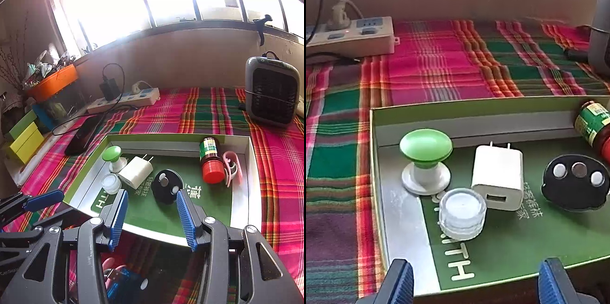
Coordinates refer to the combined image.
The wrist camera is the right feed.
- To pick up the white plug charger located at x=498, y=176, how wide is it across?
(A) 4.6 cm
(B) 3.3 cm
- (B)
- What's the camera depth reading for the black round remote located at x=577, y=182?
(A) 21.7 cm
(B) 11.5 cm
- (A)
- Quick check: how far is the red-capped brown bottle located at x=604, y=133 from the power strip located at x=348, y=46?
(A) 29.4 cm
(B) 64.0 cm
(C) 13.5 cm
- (A)
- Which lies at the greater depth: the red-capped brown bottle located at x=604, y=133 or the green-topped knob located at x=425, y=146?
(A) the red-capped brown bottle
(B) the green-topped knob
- (A)
